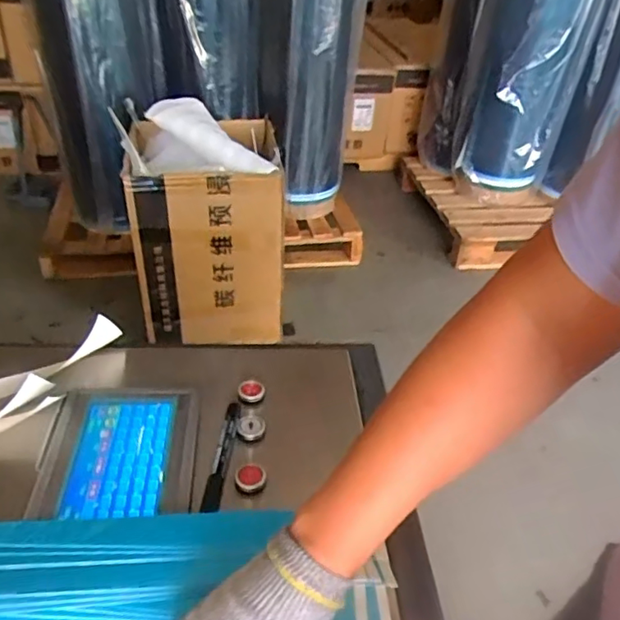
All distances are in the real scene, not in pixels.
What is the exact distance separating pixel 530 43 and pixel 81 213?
190.6 cm

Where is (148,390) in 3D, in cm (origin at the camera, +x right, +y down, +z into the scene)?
(-18.4, 9.2, 64.4)

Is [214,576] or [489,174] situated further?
[489,174]

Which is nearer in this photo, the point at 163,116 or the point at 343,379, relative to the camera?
the point at 343,379

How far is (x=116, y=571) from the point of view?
0.450 meters

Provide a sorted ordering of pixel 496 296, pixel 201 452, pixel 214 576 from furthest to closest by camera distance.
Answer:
pixel 201 452, pixel 214 576, pixel 496 296

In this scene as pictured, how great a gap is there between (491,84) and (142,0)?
4.784 ft

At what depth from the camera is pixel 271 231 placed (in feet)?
5.624

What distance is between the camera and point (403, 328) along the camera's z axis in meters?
2.062

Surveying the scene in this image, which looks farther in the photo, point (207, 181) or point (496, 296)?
point (207, 181)

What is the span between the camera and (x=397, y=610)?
43.9cm

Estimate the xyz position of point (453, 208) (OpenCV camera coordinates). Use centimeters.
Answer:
(62.8, -44.3, 255.9)

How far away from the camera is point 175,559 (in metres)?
0.458

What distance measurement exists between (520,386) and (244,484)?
28.8cm

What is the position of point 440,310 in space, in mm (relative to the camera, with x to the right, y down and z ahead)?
(483, 2, 2144)

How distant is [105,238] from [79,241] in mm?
100

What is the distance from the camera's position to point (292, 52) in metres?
2.079

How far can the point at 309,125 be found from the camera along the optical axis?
2.353m

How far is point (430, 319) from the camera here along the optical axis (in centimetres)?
210.7

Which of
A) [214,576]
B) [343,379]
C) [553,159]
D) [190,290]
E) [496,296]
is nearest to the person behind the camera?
[496,296]

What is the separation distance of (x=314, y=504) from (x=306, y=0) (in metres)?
2.045

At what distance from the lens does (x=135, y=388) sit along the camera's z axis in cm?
64.7

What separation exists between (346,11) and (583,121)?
1.097m
